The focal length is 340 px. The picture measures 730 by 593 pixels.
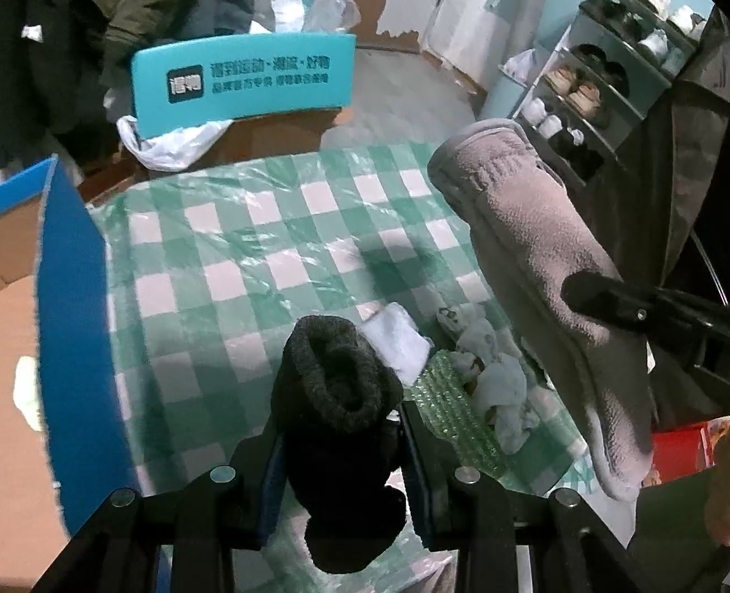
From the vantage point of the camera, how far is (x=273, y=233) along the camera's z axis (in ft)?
0.99

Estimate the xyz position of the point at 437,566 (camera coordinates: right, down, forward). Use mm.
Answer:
(57, 191, 185)

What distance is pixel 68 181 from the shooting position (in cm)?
16.4

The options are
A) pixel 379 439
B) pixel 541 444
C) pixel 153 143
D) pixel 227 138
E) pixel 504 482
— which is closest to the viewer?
pixel 379 439

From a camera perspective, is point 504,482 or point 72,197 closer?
point 72,197

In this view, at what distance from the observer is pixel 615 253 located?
72.7 centimetres

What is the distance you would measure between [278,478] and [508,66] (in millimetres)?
1482

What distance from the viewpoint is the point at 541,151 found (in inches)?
40.58

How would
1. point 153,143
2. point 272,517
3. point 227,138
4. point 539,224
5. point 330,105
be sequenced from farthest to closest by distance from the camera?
point 330,105 > point 227,138 > point 153,143 > point 539,224 > point 272,517

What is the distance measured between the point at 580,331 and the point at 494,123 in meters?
0.11

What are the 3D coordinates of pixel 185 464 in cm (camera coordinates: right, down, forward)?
(-11.9, 11.1, 18.5)

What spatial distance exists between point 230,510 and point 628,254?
0.98m

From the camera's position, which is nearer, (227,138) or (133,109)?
(133,109)

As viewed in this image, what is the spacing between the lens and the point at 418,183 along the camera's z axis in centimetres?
38.5

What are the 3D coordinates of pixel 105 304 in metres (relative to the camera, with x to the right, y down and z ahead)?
(-0.203, 0.003, 0.213)

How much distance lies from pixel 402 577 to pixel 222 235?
312 mm

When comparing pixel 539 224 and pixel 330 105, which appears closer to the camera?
pixel 539 224

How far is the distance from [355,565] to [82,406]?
6.23 inches

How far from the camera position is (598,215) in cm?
75.2

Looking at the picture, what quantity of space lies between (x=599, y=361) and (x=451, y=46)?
190.7cm

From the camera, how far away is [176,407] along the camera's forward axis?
0.20m

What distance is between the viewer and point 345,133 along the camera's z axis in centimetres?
99.9

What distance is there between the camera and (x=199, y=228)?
0.906 feet
